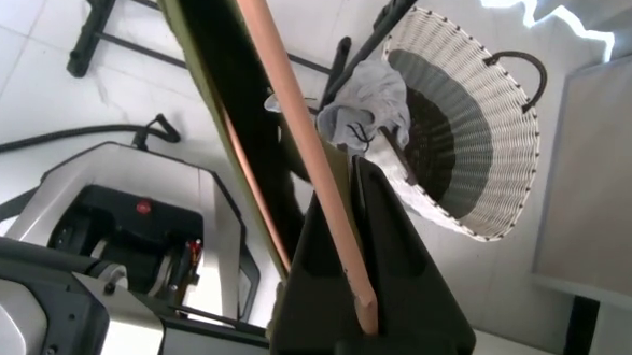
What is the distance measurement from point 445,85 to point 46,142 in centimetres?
111.6

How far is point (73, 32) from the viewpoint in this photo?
1007mm

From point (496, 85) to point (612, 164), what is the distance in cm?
66.5

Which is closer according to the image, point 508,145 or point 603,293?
point 508,145

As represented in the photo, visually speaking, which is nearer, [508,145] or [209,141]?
[508,145]

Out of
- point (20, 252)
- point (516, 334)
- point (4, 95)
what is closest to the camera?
point (20, 252)

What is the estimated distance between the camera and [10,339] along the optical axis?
0.304 m

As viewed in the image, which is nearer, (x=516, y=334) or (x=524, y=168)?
(x=524, y=168)

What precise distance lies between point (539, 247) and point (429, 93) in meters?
0.747

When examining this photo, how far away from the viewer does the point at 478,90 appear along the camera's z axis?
836 mm

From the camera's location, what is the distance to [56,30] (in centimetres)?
99.8

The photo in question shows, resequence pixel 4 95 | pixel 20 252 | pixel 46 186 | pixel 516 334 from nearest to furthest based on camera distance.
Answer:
pixel 20 252 < pixel 46 186 < pixel 4 95 < pixel 516 334

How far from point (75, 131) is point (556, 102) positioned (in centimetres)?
166.3

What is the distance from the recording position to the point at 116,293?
352 millimetres

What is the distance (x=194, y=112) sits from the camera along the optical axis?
106.0 cm

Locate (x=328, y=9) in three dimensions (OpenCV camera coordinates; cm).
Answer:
(4.3, -56.2, 114.9)

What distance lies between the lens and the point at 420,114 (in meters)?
1.065

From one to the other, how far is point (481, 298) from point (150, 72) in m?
1.325

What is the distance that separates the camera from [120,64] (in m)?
1.026

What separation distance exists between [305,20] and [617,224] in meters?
1.164

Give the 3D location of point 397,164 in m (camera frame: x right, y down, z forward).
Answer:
(0.165, -0.028, 0.697)

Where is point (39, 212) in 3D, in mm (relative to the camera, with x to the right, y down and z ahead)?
(-589, 75, 736)

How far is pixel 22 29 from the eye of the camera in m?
0.982
